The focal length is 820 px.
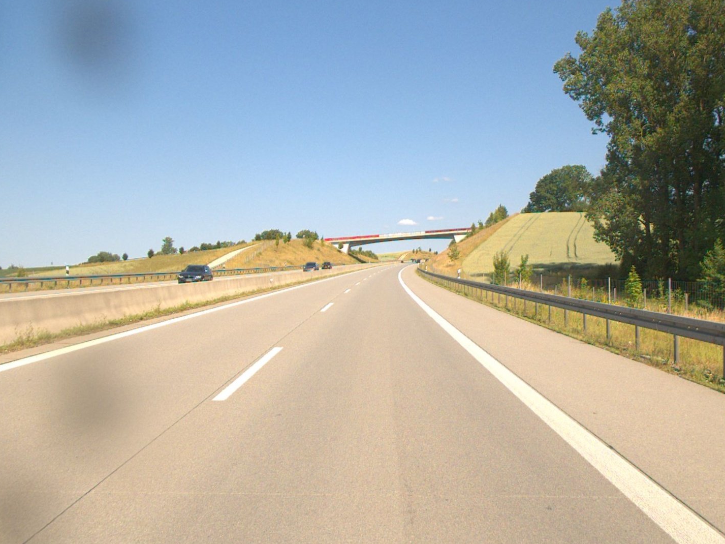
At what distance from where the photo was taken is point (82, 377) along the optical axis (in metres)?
11.2

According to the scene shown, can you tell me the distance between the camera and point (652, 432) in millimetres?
7651

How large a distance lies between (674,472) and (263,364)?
7623 millimetres

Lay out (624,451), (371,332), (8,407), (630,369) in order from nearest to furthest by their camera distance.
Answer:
(624,451), (8,407), (630,369), (371,332)

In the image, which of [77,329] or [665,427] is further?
[77,329]

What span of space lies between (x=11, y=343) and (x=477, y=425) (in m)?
9.77

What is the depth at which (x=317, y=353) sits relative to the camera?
14.4 m

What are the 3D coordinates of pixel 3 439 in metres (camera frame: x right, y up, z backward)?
(-3.13, -1.39, -7.28)

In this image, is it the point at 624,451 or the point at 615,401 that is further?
the point at 615,401

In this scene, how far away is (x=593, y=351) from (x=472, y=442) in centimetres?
868

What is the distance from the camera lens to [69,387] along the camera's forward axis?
1034 cm

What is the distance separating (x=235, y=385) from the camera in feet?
34.5

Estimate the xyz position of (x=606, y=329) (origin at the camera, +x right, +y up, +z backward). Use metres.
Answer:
(5.70, -1.29, -18.97)

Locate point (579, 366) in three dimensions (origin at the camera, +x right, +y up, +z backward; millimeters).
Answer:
(3401, -1411, -12768)

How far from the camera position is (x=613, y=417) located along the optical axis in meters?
8.46

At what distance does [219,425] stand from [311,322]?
46.4 feet

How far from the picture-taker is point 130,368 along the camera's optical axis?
1213 cm

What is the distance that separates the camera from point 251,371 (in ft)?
38.8

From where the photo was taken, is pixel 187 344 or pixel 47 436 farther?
pixel 187 344

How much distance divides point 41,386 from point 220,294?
2399cm

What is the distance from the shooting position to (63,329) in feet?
56.2

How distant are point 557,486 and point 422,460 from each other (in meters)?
1.10

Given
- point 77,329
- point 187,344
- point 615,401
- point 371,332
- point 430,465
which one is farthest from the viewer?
point 371,332
